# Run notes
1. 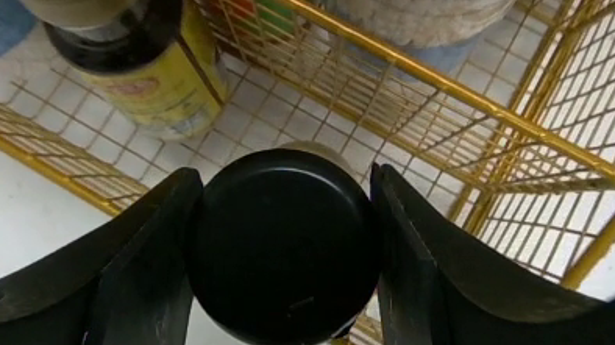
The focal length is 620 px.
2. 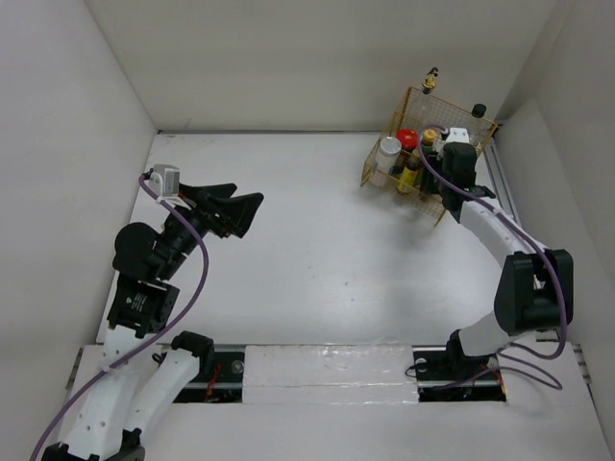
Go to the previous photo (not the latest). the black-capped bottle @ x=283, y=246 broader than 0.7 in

Yep.

